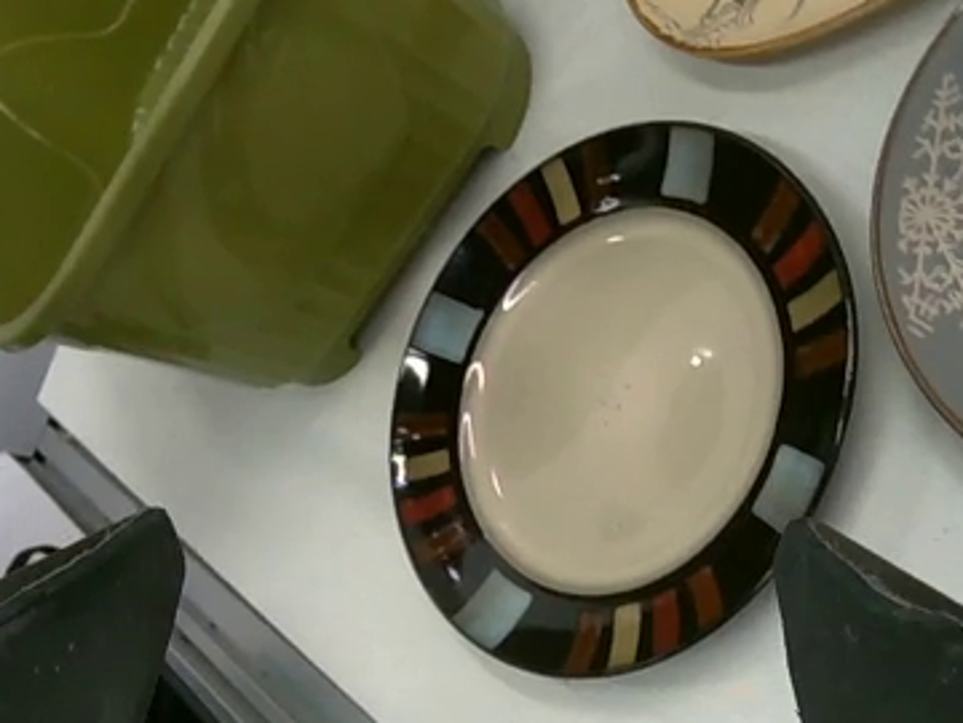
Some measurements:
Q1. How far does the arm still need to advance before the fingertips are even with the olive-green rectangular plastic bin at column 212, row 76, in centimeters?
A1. 26.6 cm

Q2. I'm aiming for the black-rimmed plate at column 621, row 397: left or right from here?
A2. Right

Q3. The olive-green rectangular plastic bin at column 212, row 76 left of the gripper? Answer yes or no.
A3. Yes

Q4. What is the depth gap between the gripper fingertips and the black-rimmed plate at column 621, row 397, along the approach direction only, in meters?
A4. 0.199 m

